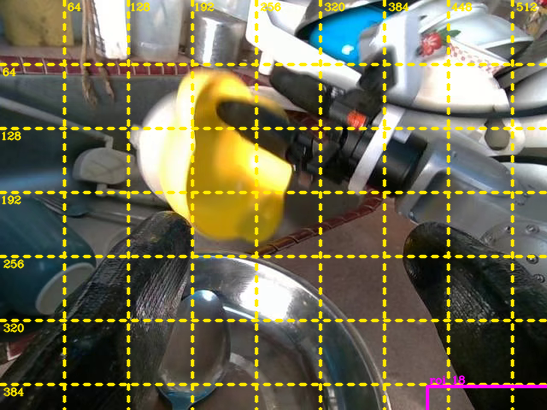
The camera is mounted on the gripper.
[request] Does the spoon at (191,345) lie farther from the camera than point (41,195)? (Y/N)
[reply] N
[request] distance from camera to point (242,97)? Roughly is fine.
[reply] 24 cm
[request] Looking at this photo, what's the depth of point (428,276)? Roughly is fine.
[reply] 9 cm
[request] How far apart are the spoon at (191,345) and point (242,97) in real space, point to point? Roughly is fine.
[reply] 16 cm
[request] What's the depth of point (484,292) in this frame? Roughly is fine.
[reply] 7 cm
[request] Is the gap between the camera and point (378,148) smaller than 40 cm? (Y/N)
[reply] Y
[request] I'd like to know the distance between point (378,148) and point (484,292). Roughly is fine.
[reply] 15 cm
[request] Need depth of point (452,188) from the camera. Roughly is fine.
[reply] 21 cm
